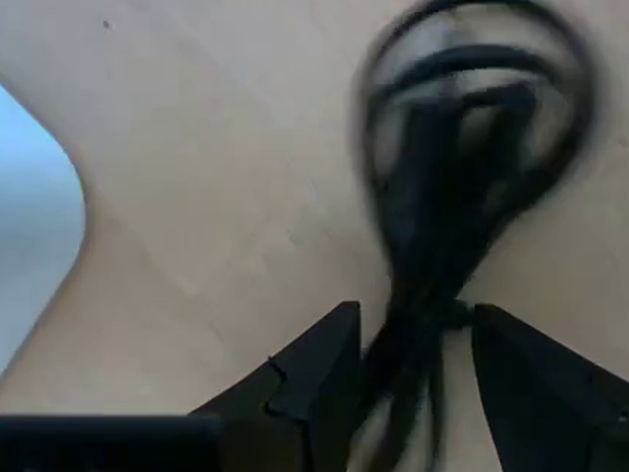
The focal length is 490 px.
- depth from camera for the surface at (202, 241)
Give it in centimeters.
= 13.2
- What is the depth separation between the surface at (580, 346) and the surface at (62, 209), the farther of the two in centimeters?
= 4.7
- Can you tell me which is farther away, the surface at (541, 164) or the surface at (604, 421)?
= surface at (541, 164)
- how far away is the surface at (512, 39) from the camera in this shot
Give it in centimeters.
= 9.5
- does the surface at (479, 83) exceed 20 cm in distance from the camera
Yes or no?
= No.
